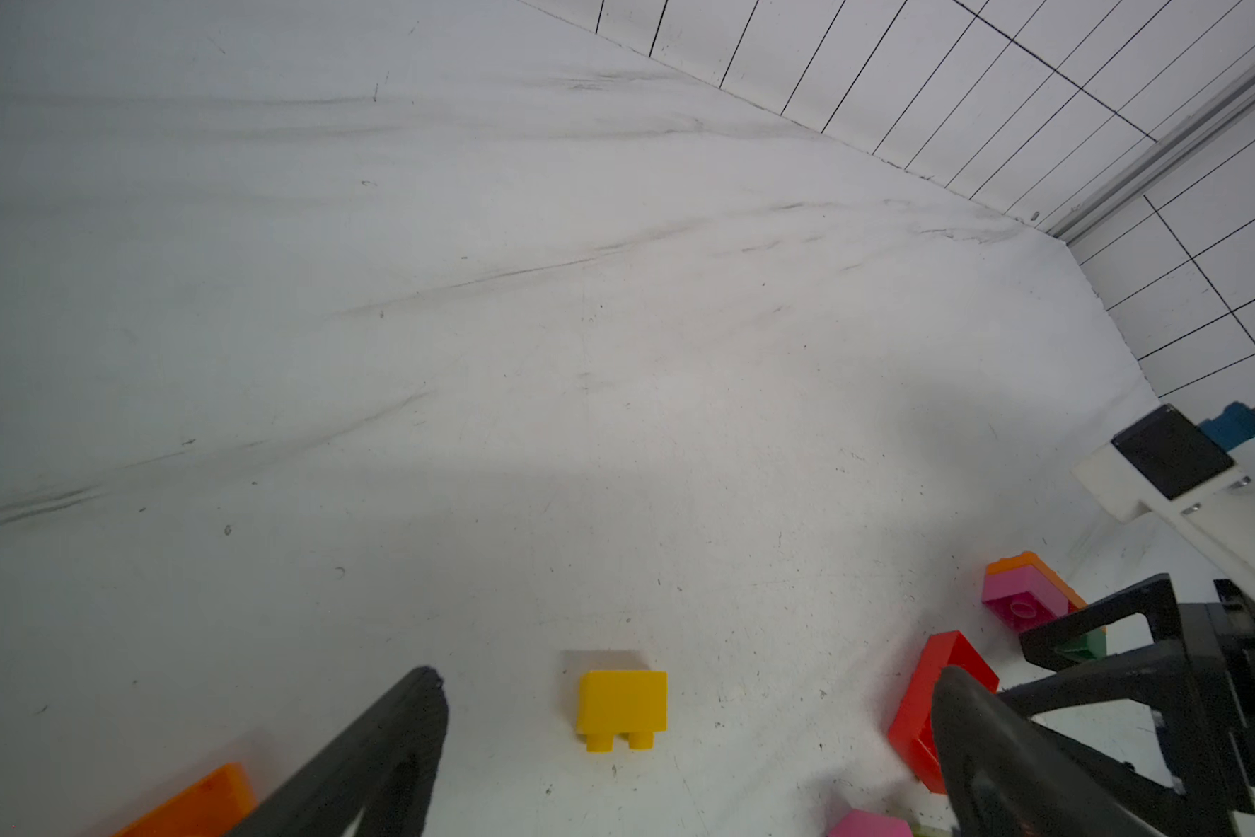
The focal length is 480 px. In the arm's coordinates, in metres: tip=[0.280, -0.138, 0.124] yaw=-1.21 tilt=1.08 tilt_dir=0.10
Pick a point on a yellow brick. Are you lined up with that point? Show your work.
Yellow brick: at (622, 705)
Spot straight below the gripper: (556, 709)
Offset right in the picture ≈ 0.021 m
Offset up in the picture ≈ 0.001 m
Picture right, in the arm's axes = (cos(yaw), sin(yaw)) = (cos(-1.21), sin(-1.21)) = (0.353, -0.936)
Picture up, in the arm's axes = (-sin(yaw), cos(yaw)) = (0.936, 0.353)
Move = offset right * picture right + offset up * picture up = 0.021 * (0.353, -0.936) + 0.001 * (0.936, 0.353) = (0.008, -0.019) m
New position = tip + move = (0.280, -0.138) + (0.008, -0.019) = (0.288, -0.157) m
Length of the move = sqrt(0.008^2 + (-0.019)^2) = 0.021 m
Lined up (within 0.02 m)? 0.021 >= 0.02, so no
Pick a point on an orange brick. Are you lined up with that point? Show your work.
Orange brick: at (196, 804)
Spot straight below the gripper: (556, 709)
Offset right in the picture ≈ -0.094 m
Offset up in the picture ≈ -0.022 m
Picture right, in the arm's axes = (cos(yaw), sin(yaw)) = (cos(-1.21), sin(-1.21)) = (0.353, -0.936)
Picture up, in the arm's axes = (-sin(yaw), cos(yaw)) = (0.936, 0.353)
Move = offset right * picture right + offset up * picture up = -0.094 * (0.353, -0.936) + (-0.022) * (0.936, 0.353) = (-0.054, 0.080) m
New position = tip + move = (0.280, -0.138) + (-0.054, 0.080) = (0.226, -0.058) m
Length of the move = sqrt((-0.054)^2 + 0.080^2) = 0.097 m
Lined up (within 0.02 m)? 0.097 >= 0.02, so no
